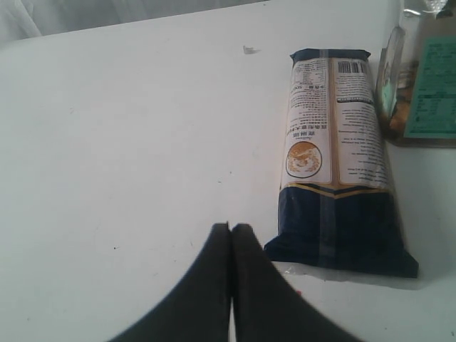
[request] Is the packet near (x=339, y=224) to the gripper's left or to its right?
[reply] Right.
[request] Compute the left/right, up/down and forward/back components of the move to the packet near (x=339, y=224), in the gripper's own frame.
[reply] Right: 75 millimeters; down: 56 millimeters; forward: 107 millimeters.
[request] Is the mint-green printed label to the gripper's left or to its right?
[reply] Right.
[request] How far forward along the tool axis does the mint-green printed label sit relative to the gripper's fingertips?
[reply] 182 millimeters.
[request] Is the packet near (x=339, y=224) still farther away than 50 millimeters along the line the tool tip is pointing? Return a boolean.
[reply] True
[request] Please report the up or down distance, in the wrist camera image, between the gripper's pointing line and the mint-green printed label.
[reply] Up: 5 millimeters.
